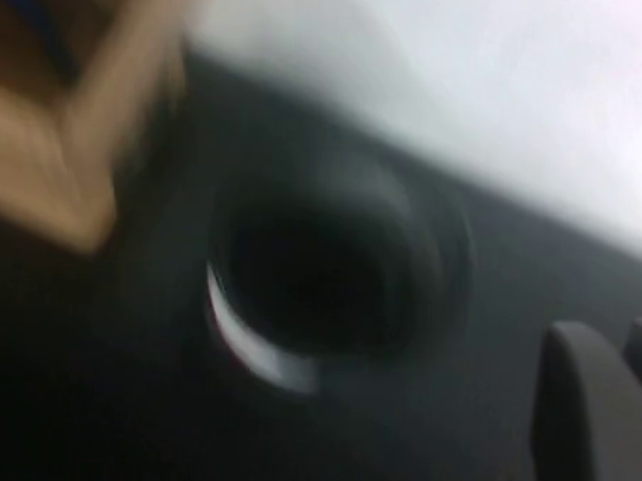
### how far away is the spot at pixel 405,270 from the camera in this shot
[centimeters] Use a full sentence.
The z-distance from the camera to the spot at pixel 405,270 is 39.1cm.

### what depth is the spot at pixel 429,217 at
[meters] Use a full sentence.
From the lens, the spot at pixel 429,217 is about 0.401m away.

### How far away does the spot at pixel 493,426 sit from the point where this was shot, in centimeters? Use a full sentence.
The spot at pixel 493,426 has a depth from the camera of 38.9cm.

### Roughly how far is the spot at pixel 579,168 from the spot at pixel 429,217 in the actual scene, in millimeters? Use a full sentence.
Going straight from the spot at pixel 579,168 to the spot at pixel 429,217 covers 81mm.

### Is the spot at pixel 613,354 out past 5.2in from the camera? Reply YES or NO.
NO

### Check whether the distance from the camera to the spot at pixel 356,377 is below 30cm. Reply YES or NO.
NO

